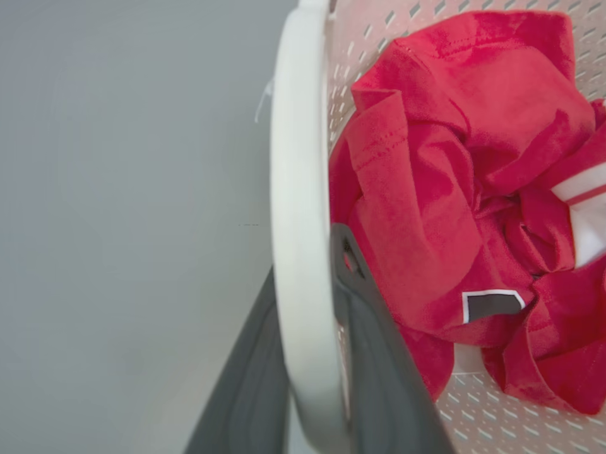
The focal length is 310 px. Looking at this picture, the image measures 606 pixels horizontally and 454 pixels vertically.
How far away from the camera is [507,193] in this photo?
156 mm

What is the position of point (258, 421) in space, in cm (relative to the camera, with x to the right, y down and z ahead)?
(-0.8, 3.4, 5.4)

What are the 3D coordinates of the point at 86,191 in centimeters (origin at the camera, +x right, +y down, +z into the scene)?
(-16.2, -2.7, 23.1)

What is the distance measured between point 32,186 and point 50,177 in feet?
0.048

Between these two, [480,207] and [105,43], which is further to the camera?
[105,43]

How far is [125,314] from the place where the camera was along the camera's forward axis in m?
0.222

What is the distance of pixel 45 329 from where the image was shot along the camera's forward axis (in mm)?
218

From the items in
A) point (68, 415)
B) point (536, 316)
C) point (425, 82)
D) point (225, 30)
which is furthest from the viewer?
point (225, 30)

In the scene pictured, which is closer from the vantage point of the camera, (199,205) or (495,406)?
(495,406)

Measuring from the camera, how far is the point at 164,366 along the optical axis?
219 mm

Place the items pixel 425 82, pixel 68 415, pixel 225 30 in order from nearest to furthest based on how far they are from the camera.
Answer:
pixel 425 82 → pixel 68 415 → pixel 225 30

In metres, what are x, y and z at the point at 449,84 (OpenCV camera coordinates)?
(0.064, -0.063, 0.131)

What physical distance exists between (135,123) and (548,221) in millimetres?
281

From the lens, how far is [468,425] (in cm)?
16.1

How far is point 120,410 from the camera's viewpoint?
0.214 m

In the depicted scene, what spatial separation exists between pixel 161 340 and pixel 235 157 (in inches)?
5.66

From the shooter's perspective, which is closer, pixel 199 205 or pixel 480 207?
pixel 480 207

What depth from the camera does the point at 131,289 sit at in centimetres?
22.4

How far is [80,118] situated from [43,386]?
0.199 metres

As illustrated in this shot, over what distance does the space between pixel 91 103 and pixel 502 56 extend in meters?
0.281

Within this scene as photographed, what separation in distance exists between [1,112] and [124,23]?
0.121 m

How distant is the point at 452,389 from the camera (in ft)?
0.585

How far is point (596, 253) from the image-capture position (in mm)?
151
